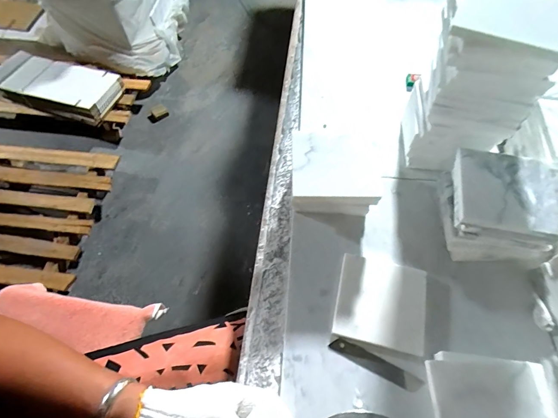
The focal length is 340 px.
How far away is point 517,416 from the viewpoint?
325mm

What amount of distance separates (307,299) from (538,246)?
271 millimetres

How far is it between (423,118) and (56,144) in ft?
4.57

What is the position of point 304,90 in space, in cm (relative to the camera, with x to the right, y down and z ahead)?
(4.3, -20.5, 59.7)

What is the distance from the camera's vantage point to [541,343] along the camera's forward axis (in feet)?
1.30

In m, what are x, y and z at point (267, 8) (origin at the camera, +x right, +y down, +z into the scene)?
(-0.049, -0.856, 1.470)

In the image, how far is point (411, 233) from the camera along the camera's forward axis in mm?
459

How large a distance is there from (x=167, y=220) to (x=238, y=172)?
343 mm

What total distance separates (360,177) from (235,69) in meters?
1.27

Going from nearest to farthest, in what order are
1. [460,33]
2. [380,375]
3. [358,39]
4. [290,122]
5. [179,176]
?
1. [460,33]
2. [380,375]
3. [290,122]
4. [358,39]
5. [179,176]

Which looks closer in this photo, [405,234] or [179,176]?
[405,234]

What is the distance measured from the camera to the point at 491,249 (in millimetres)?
421

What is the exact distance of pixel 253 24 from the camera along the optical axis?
148.8 centimetres

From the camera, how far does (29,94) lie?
3.813 ft

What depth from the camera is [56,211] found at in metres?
1.15

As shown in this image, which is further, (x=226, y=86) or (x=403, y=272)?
(x=226, y=86)

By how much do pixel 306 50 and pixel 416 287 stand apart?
18.53 inches

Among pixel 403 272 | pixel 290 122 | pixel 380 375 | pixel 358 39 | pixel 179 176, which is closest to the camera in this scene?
pixel 380 375

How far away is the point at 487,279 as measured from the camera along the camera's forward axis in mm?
435

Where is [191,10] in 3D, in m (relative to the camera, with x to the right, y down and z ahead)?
(-0.367, -0.837, 1.441)

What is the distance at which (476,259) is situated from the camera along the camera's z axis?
43.9 cm

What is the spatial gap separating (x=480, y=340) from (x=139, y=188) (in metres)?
1.24
